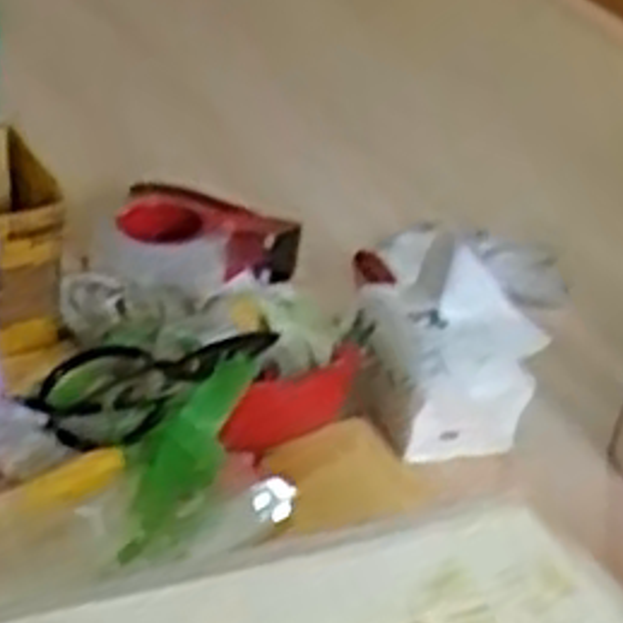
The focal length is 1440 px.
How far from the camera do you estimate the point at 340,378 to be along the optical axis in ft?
3.57

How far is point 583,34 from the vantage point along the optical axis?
6.342ft

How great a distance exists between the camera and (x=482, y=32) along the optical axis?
1.92 m

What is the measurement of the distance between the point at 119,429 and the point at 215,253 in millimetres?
318

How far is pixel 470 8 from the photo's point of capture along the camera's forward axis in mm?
1915

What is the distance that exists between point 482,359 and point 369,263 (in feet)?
0.77

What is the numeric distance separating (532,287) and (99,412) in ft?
1.81

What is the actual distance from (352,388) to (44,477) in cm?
26.5

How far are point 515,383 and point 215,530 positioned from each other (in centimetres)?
29.2

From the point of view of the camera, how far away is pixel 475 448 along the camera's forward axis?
1.14 meters

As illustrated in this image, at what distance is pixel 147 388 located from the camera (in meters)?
1.01

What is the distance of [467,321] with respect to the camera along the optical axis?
3.718ft

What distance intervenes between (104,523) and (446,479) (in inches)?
13.29

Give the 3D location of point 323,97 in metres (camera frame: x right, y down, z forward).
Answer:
(0.014, -0.280, 1.920)

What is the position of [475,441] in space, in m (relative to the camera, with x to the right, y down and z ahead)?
(0.126, 0.102, 1.139)

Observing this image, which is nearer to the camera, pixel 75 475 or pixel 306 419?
pixel 75 475

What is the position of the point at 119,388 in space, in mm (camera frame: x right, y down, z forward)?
(-137, 55, 1016)

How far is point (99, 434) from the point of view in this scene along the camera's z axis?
1.00 meters

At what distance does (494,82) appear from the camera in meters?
1.96
